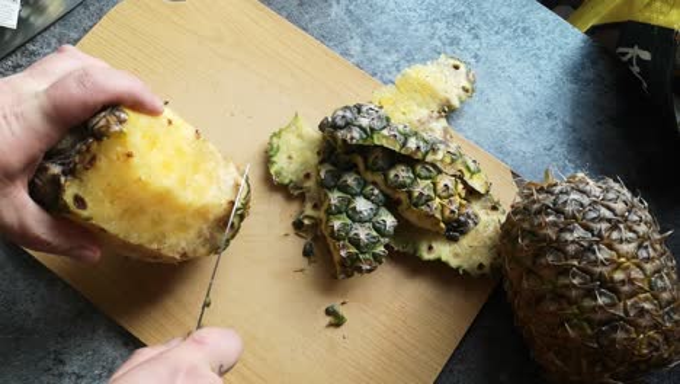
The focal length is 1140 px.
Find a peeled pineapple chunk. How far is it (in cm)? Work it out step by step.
Location: (144, 185)
Opposite edges: (45, 159), (246, 214)
Span in the image = √((246 - 45)² + (214 - 159)²) = 208 px
Actual span ≈ 13.5 cm
Distance from the camera = focal length × actual span / span in the image = 1140 × 13.5 / 208 = 74.0 cm
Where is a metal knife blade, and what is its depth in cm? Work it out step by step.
Location: (220, 256)
Opposite edges: (196, 329), (249, 165)
Span in the image = √((249 - 196)² + (329 - 165)²) = 172 px
Actual span ≈ 12.3 cm
Distance from the camera = focal length × actual span / span in the image = 1140 × 12.3 / 172 = 81.5 cm
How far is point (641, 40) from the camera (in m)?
0.901
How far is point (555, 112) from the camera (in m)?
0.924
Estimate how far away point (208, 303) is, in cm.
81.7
